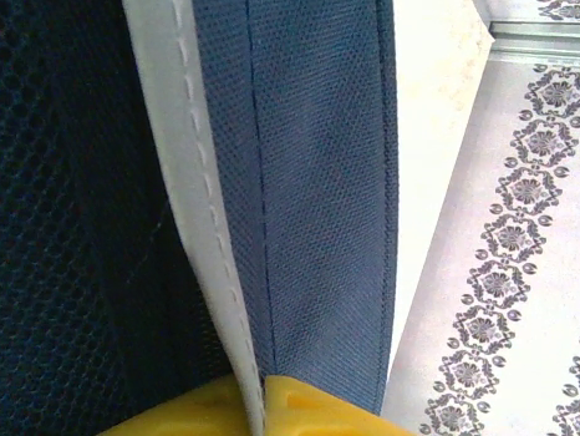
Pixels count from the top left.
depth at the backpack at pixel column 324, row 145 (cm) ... 10.9
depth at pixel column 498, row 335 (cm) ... 61.4
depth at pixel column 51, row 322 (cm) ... 7.0
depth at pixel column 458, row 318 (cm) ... 63.9
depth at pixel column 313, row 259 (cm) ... 11.0
